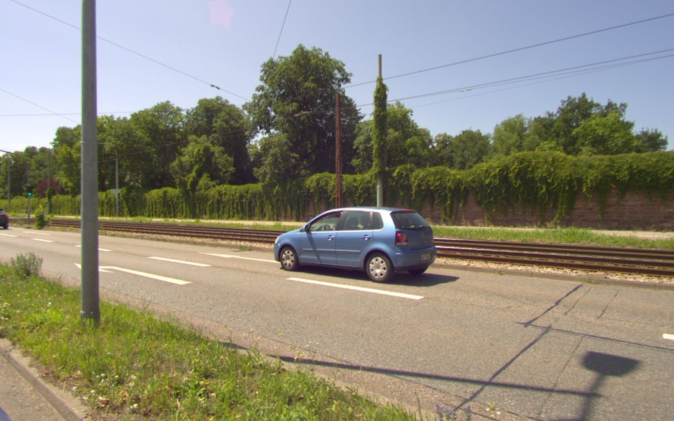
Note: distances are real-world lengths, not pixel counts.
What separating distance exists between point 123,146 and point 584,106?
6127cm

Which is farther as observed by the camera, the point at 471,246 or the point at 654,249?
the point at 654,249

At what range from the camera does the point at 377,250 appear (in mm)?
8068

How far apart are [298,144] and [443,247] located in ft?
93.5

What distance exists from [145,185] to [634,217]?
153 feet

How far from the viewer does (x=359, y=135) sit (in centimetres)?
3680

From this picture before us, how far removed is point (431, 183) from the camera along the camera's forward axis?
79.5 feet

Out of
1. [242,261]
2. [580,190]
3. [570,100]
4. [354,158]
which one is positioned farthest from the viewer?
[570,100]

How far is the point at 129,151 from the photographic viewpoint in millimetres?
46086

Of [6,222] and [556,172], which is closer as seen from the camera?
[556,172]

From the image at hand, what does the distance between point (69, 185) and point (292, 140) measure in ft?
141

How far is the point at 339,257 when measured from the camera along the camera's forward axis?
339 inches

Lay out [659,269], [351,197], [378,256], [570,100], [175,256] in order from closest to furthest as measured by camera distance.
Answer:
[378,256] → [659,269] → [175,256] → [351,197] → [570,100]

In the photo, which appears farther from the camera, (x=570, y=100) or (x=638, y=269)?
(x=570, y=100)

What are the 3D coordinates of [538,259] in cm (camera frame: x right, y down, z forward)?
(485, 115, 1038)

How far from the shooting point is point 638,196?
18.7 meters

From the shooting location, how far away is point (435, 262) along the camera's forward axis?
7307mm

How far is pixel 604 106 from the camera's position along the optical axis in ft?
208

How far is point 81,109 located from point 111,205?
52.4 m

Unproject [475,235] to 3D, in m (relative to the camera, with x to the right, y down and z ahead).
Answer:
(2.44, 0.43, 7.55)

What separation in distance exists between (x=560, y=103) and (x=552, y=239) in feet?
194

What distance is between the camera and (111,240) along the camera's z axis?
19.7 m

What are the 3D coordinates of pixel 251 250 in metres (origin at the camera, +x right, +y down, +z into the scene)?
(-2.97, 1.32, 14.39)
